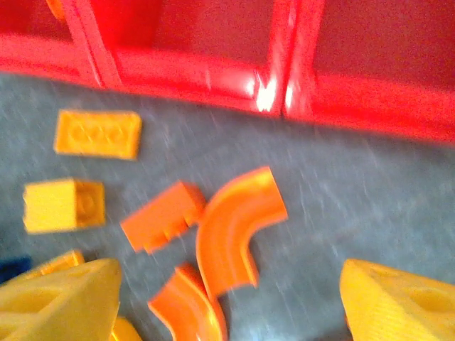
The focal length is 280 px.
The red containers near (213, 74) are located 113mm from the end effector's fingertips.
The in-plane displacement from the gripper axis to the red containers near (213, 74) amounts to 10mm left and 51mm up.
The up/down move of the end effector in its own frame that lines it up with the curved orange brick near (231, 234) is 41mm down.
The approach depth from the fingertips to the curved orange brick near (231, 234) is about 70mm.
